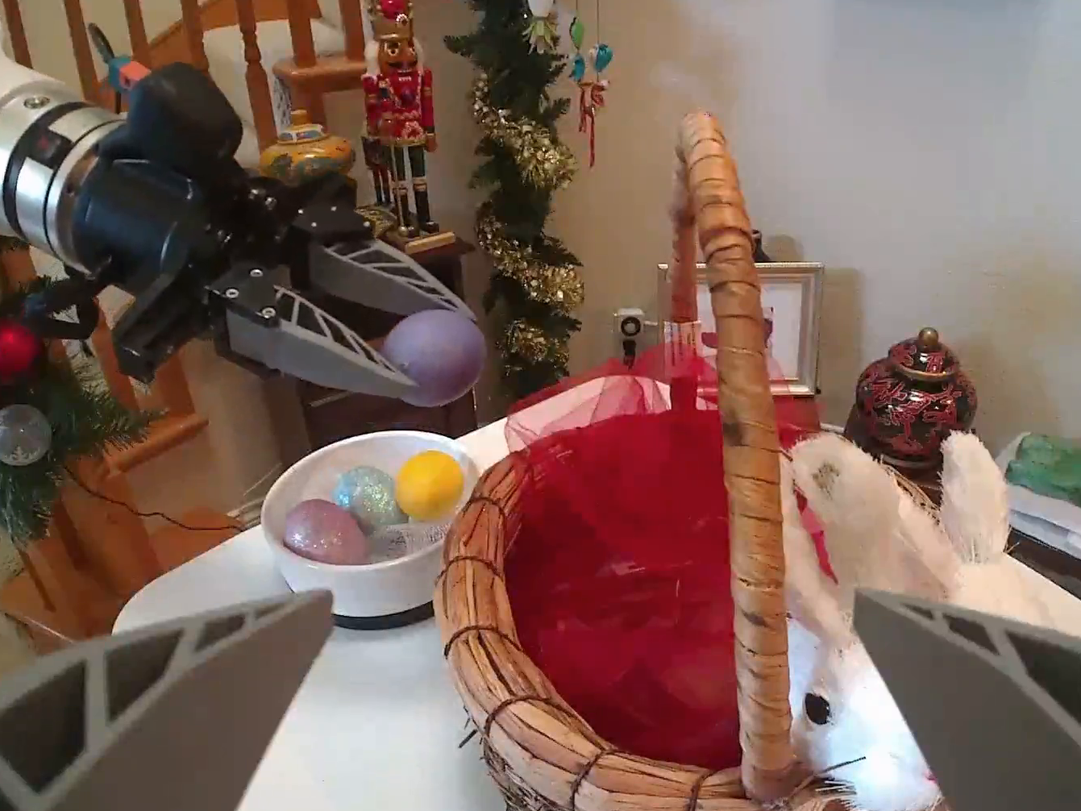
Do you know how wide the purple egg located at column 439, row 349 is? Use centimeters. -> I'd estimate 3.7 cm.
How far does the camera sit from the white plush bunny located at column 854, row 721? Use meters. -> It's roughly 0.207 m from the lens.
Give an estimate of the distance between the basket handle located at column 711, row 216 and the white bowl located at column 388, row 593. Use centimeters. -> Close to 30.0 cm.
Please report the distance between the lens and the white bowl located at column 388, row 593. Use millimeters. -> Somewhere near 427 mm.
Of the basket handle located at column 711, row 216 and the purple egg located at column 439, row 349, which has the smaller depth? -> Pretty sure it's the basket handle.
